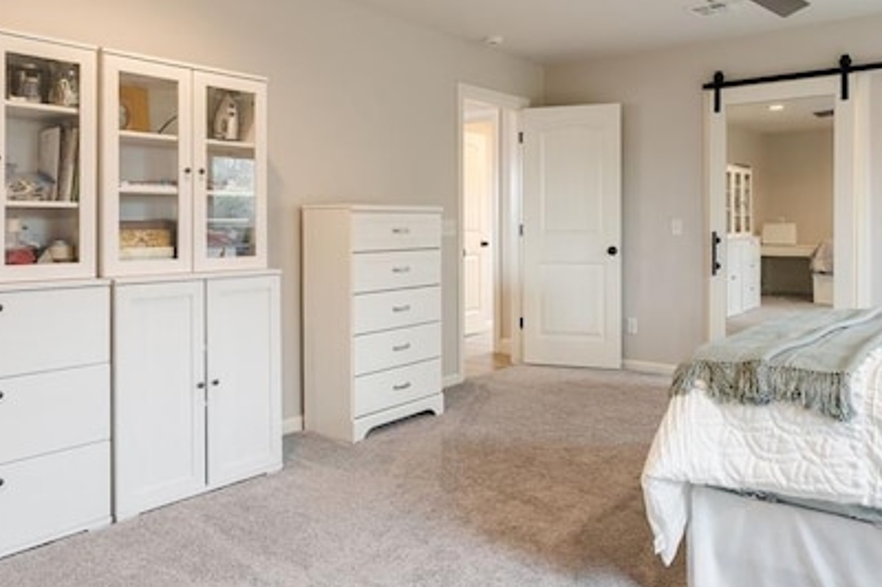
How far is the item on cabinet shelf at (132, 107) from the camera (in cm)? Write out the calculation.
Edges: (134, 83), (135, 131)
True span ≈ 20.7 cm
Span in pixels = √((135 − 134)² + (131 − 83)²) = 48 px
Focal length ≈ 670 px
Distance = focal length × true span ÷ span in pixels = 670 × 20.7 ÷ 48 = 288.9 cm
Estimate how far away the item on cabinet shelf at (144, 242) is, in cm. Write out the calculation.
Edges: (119, 240), (177, 240)
True span ≈ 25.1 cm
Span in pixels = 177 − 119 = 58 px
Distance = focal length × true span ÷ span in pixels = 670 × 25.1 ÷ 58 = 289.9 cm
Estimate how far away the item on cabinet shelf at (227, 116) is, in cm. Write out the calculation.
Edges: (226, 91), (226, 141)
True span ≈ 23.8 cm
Span in pixels = 141 − 91 = 50 px
Distance = focal length × true span ÷ span in pixels = 670 × 23.8 ÷ 50 = 318.9 cm
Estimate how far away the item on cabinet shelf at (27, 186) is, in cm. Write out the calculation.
Edges: (5, 185), (56, 185)
True span ≈ 19.6 cm
Span in pixels = 56 − 5 = 51 px
Distance = focal length × true span ÷ span in pixels = 670 × 19.6 ÷ 51 = 257.5 cm
